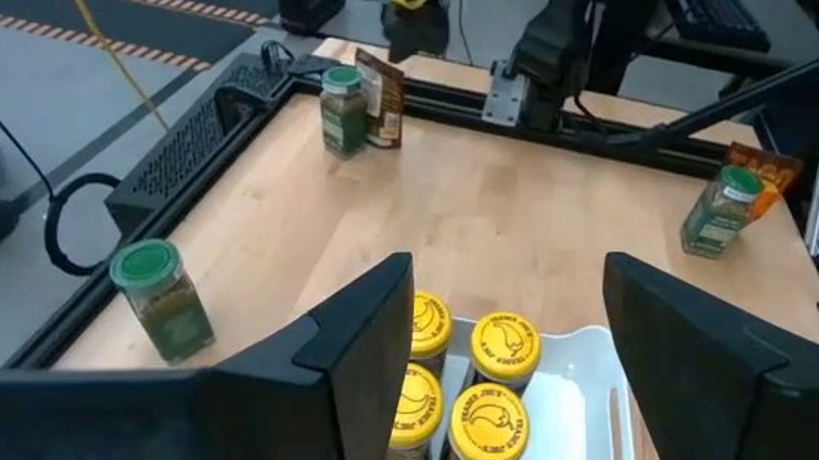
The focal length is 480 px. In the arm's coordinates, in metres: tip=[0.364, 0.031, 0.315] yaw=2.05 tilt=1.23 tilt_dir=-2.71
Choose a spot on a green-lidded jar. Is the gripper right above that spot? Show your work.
Green-lidded jar: pixel (149, 276)
Where the gripper would land: below the picture
Error right in the picture: about -0.210 m
Error up in the picture: about 0.154 m
Picture right, in the arm's axes = (cos(yaw), sin(yaw)) = (cos(2.05), sin(2.05)) = (-0.461, 0.887)
Picture up, in the arm's axes = (-sin(yaw), cos(yaw)) = (-0.887, -0.461)
Move = error right * picture right + error up * picture up = -0.210 * (-0.461, 0.887) + 0.154 * (-0.887, -0.461) = (-0.040, -0.257) m
Target = tip + move = (0.364, 0.031) + (-0.040, -0.257) = (0.324, -0.226) m
Distance to move = sqrt((-0.040)^2 + (-0.257)^2) = 0.260 m
Lined up (within 0.02 m)? 0.260 >= 0.02, so no
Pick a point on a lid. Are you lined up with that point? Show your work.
Lid: pixel (490, 417)
Where the gripper would land: below the picture
Error right in the picture: about 0.032 m
Error up in the picture: about 0.068 m
Picture right, in the arm's axes = (cos(yaw), sin(yaw)) = (cos(2.05), sin(2.05)) = (-0.461, 0.887)
Picture up, in the arm's axes = (-sin(yaw), cos(yaw)) = (-0.887, -0.461)
Move = error right * picture right + error up * picture up = 0.032 * (-0.461, 0.887) + 0.068 * (-0.887, -0.461) = (-0.075, -0.003) m
Target = tip + move = (0.364, 0.031) + (-0.075, -0.003) = (0.289, 0.028) m
Distance to move = sqrt((-0.075)^2 + (-0.003)^2) = 0.075 m
Lined up (within 0.02 m)? 0.075 >= 0.02, so no
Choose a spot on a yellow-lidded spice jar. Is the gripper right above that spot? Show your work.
Yellow-lidded spice jar: pixel (420, 408)
Where the gripper would land: below the picture
Error right in the picture: about -0.011 m
Error up in the picture: about 0.070 m
Picture right, in the arm's axes = (cos(yaw), sin(yaw)) = (cos(2.05), sin(2.05)) = (-0.461, 0.887)
Picture up, in the arm's axes = (-sin(yaw), cos(yaw)) = (-0.887, -0.461)
Move = error right * picture right + error up * picture up = -0.011 * (-0.461, 0.887) + 0.070 * (-0.887, -0.461) = (-0.057, -0.042) m
Target = tip + move = (0.364, 0.031) + (-0.057, -0.042) = (0.307, -0.011) m
Distance to move = sqrt((-0.057)^2 + (-0.042)^2) = 0.071 m
Lined up (within 0.02 m)? 0.071 >= 0.02, so no
